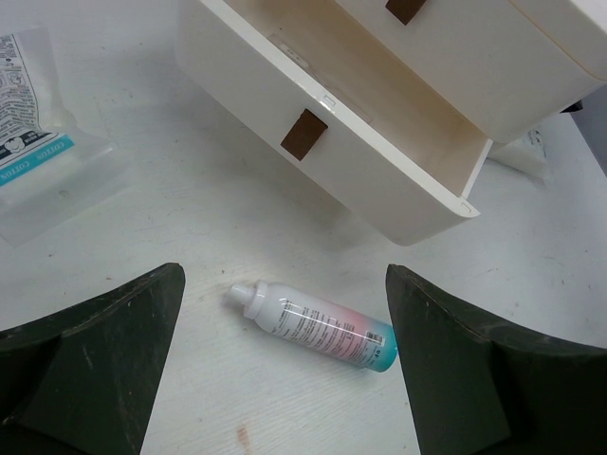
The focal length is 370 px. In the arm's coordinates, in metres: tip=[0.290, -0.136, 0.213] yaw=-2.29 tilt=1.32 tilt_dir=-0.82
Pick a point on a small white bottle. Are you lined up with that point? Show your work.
Small white bottle: at (332, 329)
Spot straight below the gripper: (207, 336)
Gap right in the picture ≈ 0.097 m
Gap up in the picture ≈ 0.006 m
Picture right, in the arm's axes = (cos(yaw), sin(yaw)) = (cos(-2.29), sin(-2.29)) = (-0.659, -0.752)
Picture up, in the arm's axes = (-sin(yaw), cos(yaw)) = (0.752, -0.659)
Move = gap right × picture right + gap up × picture up = 0.097 × (-0.659, -0.752) + 0.006 × (0.752, -0.659) = (-0.059, -0.077) m
Goal = tip + move = (0.290, -0.136) + (-0.059, -0.077) = (0.231, -0.213) m
Distance to move = √((-0.059)² + (-0.077)²) = 0.097 m
Lined up (within 0.02 m)? 0.097 ≥ 0.02, so no
